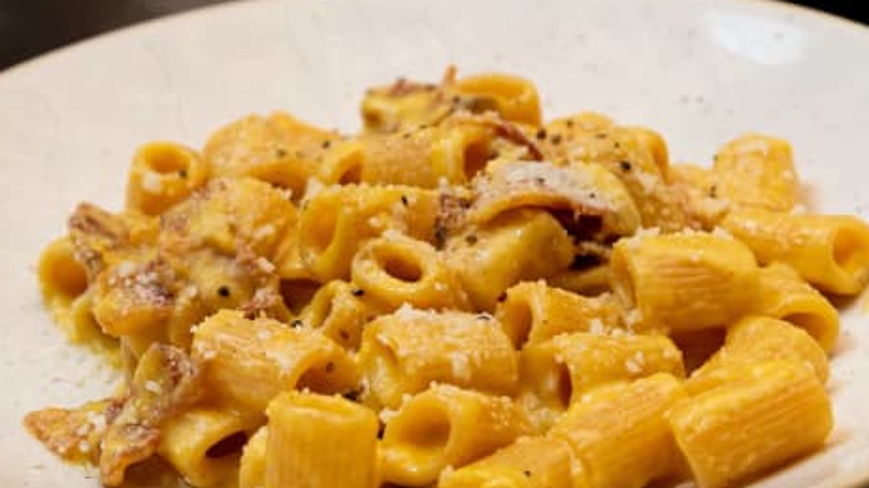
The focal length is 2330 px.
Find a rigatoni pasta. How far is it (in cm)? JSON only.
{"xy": [447, 319], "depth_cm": 43.1}
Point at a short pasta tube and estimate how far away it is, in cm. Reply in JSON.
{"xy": [319, 475], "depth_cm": 39.7}
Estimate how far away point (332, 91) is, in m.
0.567
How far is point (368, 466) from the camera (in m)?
0.400
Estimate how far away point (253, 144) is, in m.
0.509
